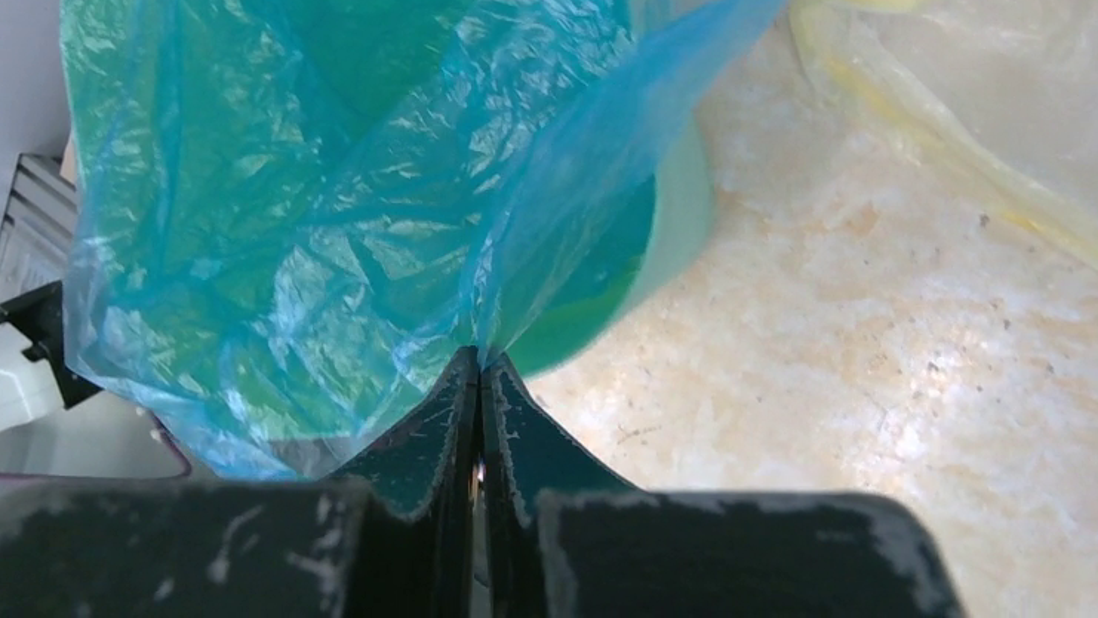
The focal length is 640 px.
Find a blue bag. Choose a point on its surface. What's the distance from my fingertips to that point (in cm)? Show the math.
Where the fingertips would meet: pixel (481, 355), depth ≈ 14.9 cm
Blue bag: pixel (316, 174), depth ≈ 26.8 cm
Ahead = object depth - fingertip depth = 26.8 - 14.9 = 11.9 cm
Right of the fingertips ≈ -7.2 cm
Down from the fingertips ≈ -5.9 cm
Distance = √(ahead² + right² + down²) = √(11.9² + (-7.2)² + (-5.9)²) = 15.1 cm
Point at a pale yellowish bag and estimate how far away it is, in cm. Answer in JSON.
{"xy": [968, 71], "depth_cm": 33.1}
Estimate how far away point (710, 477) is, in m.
0.405
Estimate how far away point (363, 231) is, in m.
0.223
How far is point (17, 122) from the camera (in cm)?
65.8
